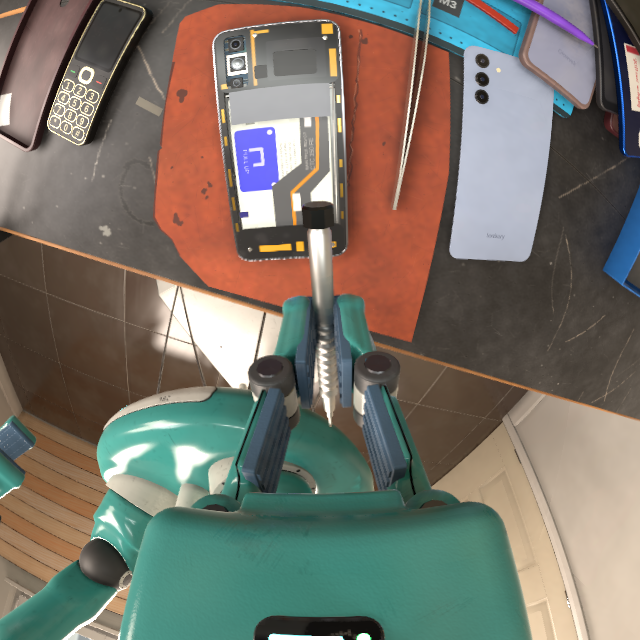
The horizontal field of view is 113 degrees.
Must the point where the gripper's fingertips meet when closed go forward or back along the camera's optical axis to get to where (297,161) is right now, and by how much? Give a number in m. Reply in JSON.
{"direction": "forward", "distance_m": 0.053}

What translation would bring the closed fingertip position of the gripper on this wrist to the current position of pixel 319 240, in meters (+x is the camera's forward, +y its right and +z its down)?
(-0.019, -0.002, -0.037)

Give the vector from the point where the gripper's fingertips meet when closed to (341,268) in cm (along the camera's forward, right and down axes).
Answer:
(10.2, 1.4, -4.5)

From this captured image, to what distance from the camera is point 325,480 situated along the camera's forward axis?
1.447 ft

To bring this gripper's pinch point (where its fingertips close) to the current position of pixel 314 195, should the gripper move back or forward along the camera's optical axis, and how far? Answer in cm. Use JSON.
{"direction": "forward", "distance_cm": 6.6}

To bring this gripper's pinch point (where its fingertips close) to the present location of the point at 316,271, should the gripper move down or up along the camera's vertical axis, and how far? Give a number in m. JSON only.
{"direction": "up", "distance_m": 0.026}

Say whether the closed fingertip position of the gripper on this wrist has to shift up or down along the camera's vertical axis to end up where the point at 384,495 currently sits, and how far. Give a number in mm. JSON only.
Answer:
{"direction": "down", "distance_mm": 27}

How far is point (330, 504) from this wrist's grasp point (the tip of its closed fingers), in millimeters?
85

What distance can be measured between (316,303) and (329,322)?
0.01 m

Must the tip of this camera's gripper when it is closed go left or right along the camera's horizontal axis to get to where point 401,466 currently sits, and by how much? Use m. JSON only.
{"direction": "right", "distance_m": 0.018}

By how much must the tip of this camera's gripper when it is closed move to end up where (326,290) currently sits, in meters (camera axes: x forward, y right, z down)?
(-0.006, 0.001, -0.019)

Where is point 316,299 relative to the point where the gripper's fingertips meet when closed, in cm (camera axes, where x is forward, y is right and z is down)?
(-0.3, -0.3, -1.6)

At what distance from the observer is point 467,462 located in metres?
1.71

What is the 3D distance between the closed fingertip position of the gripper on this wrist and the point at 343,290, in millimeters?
118

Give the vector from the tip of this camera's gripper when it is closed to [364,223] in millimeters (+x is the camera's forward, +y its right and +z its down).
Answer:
(83, 29, -75)

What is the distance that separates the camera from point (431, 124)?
17.8 centimetres

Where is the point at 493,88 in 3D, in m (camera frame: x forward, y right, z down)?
(0.158, 0.118, -0.157)

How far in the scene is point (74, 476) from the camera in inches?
59.34

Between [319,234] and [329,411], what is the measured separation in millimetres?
100
